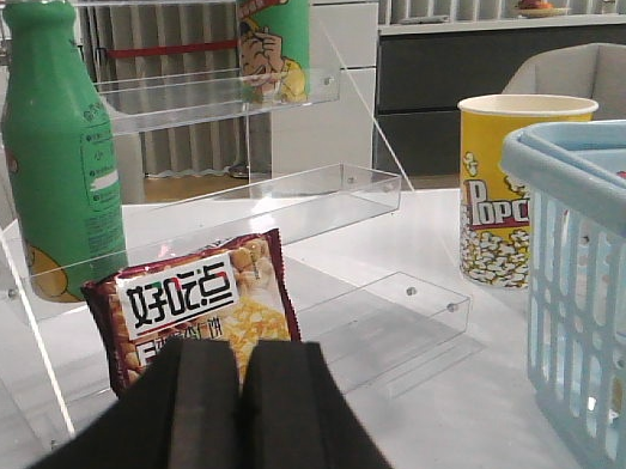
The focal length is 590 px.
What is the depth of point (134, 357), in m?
0.349
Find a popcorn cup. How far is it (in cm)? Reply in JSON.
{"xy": [494, 200], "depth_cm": 56.2}
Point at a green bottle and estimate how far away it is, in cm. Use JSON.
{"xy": [55, 122], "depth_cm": 34.3}
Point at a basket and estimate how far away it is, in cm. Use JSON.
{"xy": [569, 162], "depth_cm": 31.5}
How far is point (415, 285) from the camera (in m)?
0.610
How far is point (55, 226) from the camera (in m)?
0.362
